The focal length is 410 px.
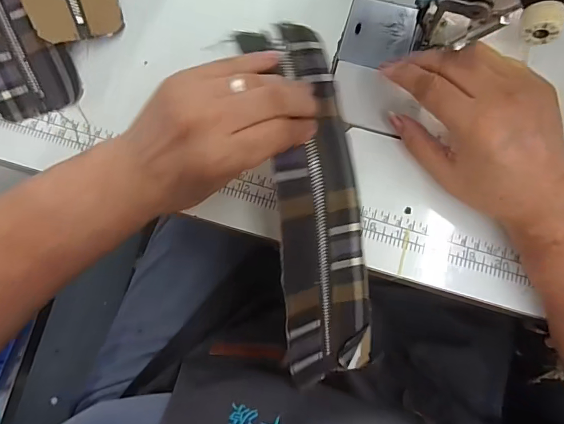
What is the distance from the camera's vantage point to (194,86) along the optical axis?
23.0 centimetres

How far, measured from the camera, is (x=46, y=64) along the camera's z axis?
1.053 feet

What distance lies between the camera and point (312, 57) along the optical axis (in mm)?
290

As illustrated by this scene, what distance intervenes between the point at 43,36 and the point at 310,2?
8.53 inches

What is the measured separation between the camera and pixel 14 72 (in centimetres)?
31.9

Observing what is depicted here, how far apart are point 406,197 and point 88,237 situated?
22.5 cm

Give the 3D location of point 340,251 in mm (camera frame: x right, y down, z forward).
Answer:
(42, 28, 295)

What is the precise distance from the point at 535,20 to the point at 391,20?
0.16 metres

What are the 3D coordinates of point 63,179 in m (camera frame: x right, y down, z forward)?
(-0.136, -0.020, 0.251)

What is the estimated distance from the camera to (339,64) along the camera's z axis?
0.34m

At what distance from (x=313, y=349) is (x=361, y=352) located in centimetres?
4.1

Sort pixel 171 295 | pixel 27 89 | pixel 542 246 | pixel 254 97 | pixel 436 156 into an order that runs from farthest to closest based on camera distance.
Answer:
pixel 171 295 → pixel 27 89 → pixel 436 156 → pixel 542 246 → pixel 254 97

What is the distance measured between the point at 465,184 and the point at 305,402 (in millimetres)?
185

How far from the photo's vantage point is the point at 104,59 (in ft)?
1.11

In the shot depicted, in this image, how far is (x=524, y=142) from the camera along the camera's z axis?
0.25m

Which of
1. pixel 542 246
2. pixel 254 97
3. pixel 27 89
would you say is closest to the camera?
pixel 254 97

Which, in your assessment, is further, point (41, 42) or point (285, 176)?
point (41, 42)

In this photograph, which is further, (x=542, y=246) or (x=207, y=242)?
(x=207, y=242)

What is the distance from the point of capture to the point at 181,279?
47.6 cm

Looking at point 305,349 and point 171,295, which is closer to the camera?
point 305,349

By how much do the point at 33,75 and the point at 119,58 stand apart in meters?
0.07

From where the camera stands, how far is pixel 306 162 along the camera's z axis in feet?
0.90

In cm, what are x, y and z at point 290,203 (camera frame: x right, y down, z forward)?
(0.6, -0.6, 26.9)
